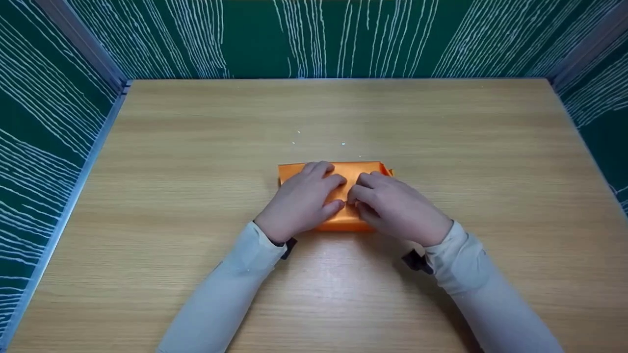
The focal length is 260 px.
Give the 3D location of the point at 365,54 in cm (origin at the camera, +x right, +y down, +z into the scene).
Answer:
(17.5, -34.0, 71.1)

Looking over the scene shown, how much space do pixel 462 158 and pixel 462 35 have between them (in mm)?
296

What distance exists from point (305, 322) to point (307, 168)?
255mm

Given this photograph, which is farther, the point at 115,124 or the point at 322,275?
the point at 115,124

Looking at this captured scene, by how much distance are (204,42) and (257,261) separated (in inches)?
22.42

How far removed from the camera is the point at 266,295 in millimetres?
452

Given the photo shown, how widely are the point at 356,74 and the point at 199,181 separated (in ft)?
1.661

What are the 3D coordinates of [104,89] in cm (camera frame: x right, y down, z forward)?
(-54.9, -24.8, 71.7)

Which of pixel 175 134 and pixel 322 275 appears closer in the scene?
pixel 322 275

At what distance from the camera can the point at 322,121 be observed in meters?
0.620

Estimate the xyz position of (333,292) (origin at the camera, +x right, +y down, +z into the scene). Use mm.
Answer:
(54, 197, 448)

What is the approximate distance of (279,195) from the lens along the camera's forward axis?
38.6cm

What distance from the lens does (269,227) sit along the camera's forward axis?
35.7 centimetres

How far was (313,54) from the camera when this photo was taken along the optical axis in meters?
0.661

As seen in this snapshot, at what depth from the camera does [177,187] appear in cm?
55.5

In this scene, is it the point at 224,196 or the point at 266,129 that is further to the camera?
the point at 266,129

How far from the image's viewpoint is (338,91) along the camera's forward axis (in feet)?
2.198

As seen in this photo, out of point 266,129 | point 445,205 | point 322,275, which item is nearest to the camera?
point 322,275

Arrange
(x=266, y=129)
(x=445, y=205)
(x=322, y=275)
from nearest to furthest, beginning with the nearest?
(x=322, y=275) < (x=445, y=205) < (x=266, y=129)

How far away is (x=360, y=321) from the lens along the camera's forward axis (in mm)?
426

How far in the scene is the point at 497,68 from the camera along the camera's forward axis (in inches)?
26.97

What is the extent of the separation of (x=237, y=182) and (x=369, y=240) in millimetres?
296

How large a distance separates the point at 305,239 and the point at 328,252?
4.9cm
